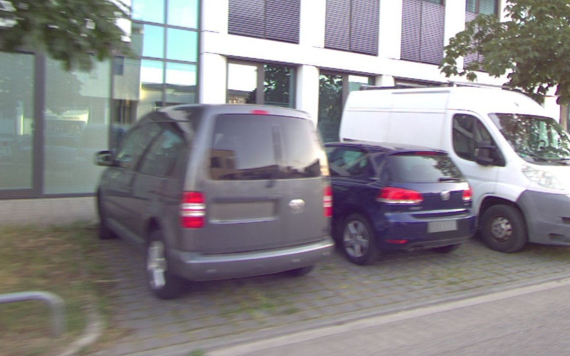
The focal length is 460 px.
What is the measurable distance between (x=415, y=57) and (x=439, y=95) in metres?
7.11

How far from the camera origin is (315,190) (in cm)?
457

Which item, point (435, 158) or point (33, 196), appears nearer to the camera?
point (435, 158)

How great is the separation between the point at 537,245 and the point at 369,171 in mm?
3025

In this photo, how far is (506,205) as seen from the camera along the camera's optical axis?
21.3 ft

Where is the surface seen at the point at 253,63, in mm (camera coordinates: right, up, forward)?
(-800, 2845, 11703)

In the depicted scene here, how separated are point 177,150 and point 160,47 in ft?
24.3

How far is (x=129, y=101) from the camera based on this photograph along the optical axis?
33712 millimetres

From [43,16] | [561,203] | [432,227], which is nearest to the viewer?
[43,16]

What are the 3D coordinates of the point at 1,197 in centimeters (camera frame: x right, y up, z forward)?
(-562, -35, 934)

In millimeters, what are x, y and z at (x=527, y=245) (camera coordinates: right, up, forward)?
(3589, -965, 6710)

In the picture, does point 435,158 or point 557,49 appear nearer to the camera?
point 435,158

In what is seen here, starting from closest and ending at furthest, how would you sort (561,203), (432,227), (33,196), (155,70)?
1. (432,227)
2. (561,203)
3. (33,196)
4. (155,70)

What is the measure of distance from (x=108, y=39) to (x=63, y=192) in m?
5.33

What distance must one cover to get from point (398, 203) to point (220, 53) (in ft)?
23.8

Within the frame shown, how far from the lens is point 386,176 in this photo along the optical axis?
5.45 meters

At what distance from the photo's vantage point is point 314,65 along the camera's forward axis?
1240 cm

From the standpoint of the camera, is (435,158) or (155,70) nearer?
(435,158)

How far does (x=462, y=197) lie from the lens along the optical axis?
20.5 feet

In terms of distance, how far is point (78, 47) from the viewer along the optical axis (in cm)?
461

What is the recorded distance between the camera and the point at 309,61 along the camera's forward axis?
39.9 feet

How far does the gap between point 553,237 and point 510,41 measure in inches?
143

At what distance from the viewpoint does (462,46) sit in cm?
957
